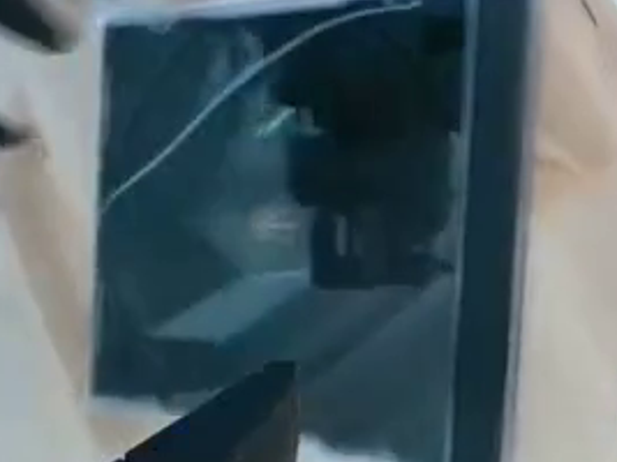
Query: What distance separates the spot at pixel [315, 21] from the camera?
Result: 212 mm.
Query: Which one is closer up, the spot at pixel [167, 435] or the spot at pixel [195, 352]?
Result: The spot at pixel [167, 435].
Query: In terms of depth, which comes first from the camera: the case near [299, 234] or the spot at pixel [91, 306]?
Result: The case near [299, 234].
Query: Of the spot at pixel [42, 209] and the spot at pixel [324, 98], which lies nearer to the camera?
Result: The spot at pixel [324, 98].
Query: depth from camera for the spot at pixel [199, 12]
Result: 236 mm.
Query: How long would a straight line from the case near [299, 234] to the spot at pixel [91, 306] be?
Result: 89 mm.
